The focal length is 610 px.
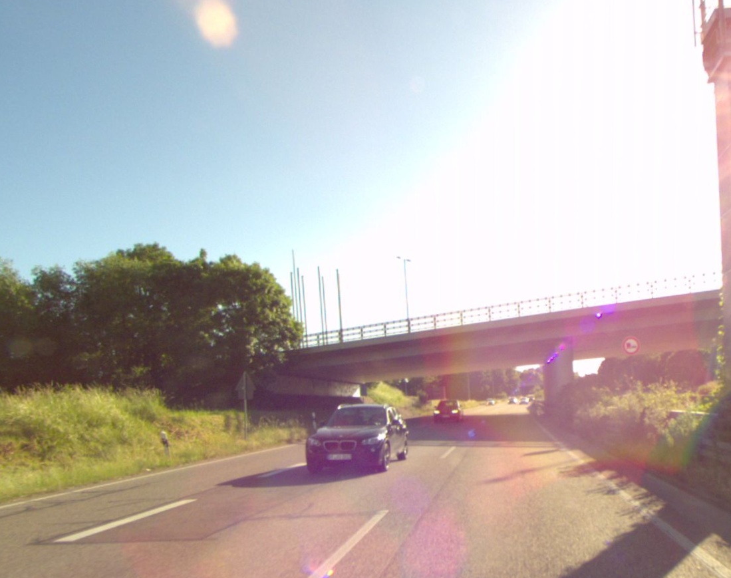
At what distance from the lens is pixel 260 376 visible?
4755 cm

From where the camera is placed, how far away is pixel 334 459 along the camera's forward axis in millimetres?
12758

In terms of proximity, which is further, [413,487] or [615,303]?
[615,303]

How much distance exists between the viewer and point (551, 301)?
3867 cm

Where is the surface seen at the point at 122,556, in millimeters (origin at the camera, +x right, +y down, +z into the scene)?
(-2732, 3116, 7355)

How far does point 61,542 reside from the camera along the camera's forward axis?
336 inches

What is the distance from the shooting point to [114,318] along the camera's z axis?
169 ft

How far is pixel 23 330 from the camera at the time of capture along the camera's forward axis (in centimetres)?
4364

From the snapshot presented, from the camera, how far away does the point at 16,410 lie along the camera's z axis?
25738mm

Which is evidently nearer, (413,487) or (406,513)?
(406,513)

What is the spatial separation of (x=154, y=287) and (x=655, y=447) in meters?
43.5

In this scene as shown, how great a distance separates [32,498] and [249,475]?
414 centimetres

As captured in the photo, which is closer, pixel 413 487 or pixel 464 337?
pixel 413 487

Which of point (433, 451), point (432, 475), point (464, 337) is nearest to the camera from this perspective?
point (432, 475)

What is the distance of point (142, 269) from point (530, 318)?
29.8 metres

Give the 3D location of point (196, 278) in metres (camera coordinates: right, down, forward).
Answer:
(-12.09, -0.36, 51.26)

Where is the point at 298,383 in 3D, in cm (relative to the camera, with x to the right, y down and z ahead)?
(-601, 943, 6188)

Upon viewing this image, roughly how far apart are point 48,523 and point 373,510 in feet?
16.2

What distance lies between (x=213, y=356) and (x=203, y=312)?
511 centimetres

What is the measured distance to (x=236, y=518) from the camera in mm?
9230

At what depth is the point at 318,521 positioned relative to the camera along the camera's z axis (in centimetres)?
858

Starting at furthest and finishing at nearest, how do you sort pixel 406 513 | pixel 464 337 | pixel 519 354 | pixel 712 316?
pixel 519 354 → pixel 464 337 → pixel 712 316 → pixel 406 513

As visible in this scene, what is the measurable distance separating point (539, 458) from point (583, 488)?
5308 millimetres
